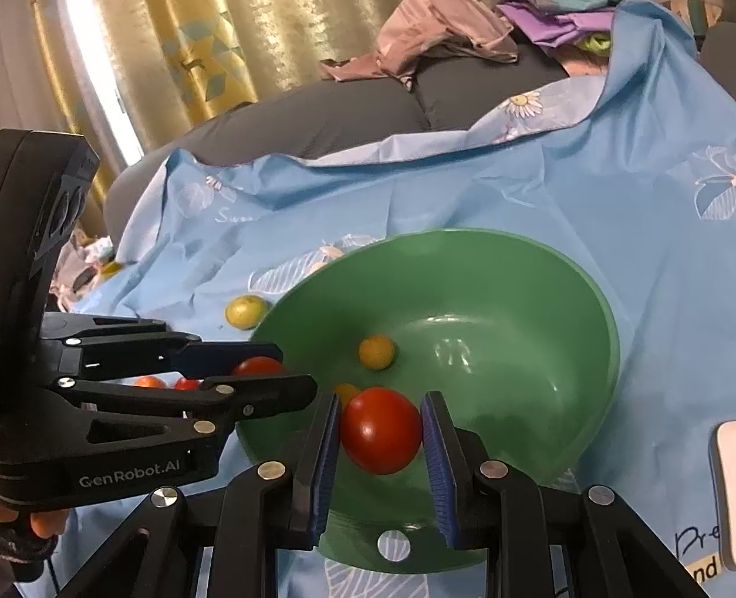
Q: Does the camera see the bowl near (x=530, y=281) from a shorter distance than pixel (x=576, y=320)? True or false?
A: false
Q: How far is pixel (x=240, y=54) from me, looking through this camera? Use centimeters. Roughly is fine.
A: approximately 90 centimeters
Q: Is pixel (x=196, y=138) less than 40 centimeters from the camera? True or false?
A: false
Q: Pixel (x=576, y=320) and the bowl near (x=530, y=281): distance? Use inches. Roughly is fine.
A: approximately 2 inches
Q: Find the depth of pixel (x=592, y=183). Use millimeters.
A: approximately 413 millimeters
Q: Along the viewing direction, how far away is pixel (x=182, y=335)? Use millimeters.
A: approximately 164 millimeters
